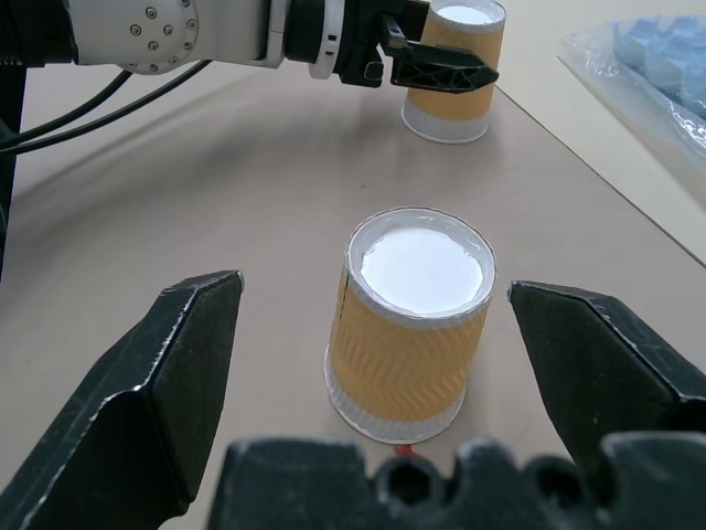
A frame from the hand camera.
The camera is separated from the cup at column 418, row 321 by 14.9 centimeters.
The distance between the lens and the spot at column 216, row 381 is 8.1 centimeters.
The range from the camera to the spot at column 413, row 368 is 16.4 centimeters.
